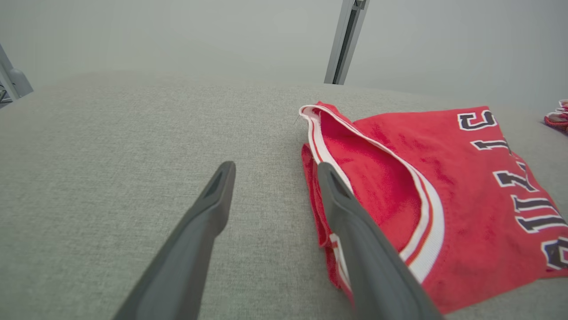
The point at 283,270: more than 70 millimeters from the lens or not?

Yep.

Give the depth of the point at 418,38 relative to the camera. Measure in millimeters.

Estimated at 642 millimeters.

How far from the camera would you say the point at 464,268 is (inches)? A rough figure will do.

Roughly 5 inches from the viewpoint.

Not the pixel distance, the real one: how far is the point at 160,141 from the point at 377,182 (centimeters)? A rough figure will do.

Roughly 20 centimeters in a straight line.

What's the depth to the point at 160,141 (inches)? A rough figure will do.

About 9 inches from the camera.

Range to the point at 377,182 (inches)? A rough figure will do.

6 inches or so.

